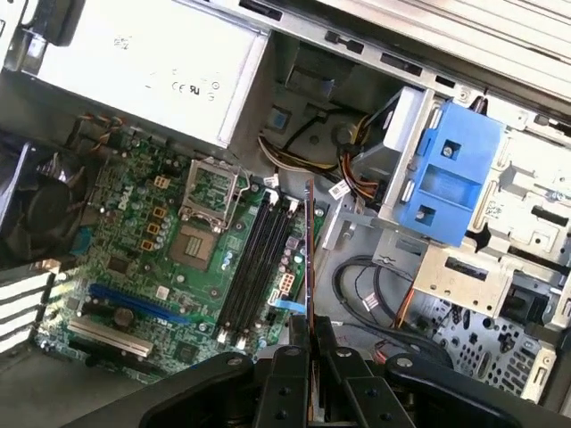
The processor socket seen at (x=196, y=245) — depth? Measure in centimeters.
~36.7 centimeters.
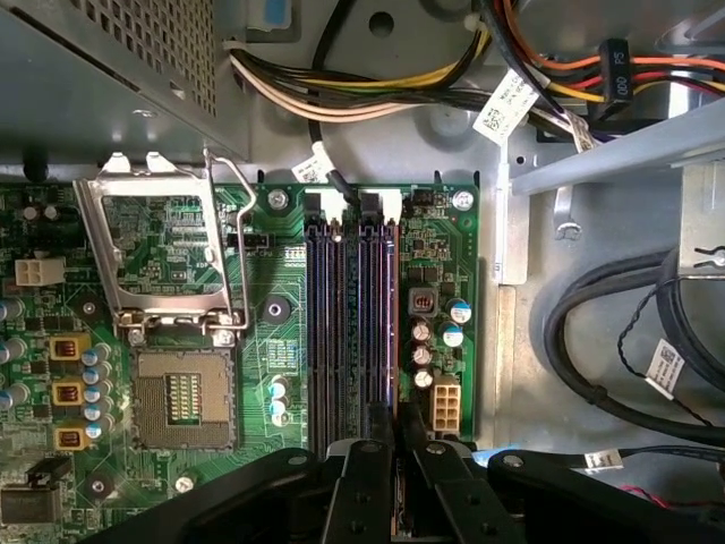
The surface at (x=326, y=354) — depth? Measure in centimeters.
~17.4 centimeters.
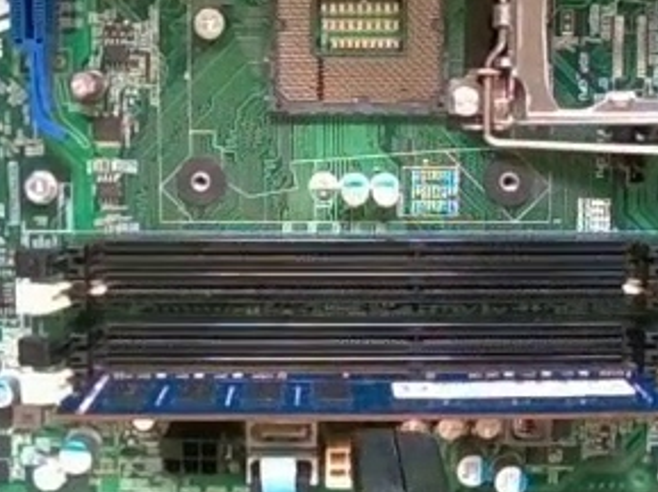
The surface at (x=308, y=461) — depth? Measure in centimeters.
~21.6 centimeters.
